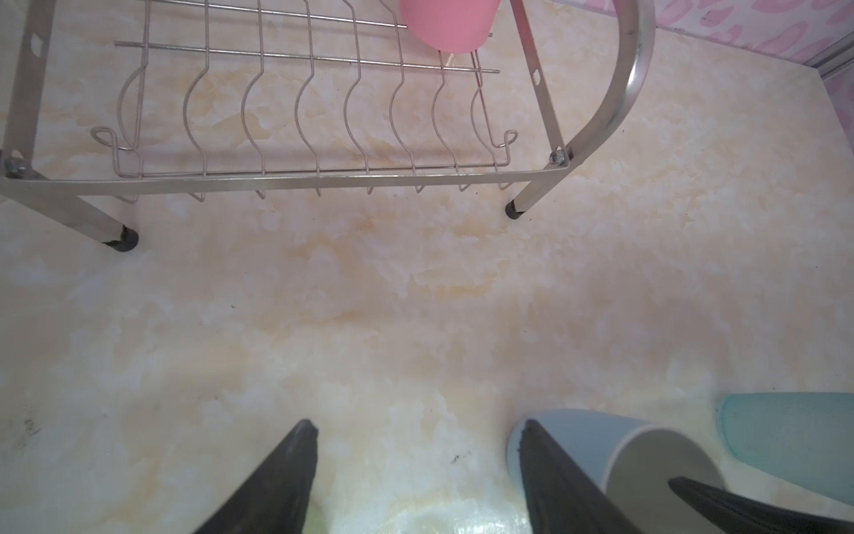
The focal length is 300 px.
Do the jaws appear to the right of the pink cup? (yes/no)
No.

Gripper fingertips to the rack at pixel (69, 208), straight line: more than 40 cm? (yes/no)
No.

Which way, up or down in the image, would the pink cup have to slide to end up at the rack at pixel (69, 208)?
Down.

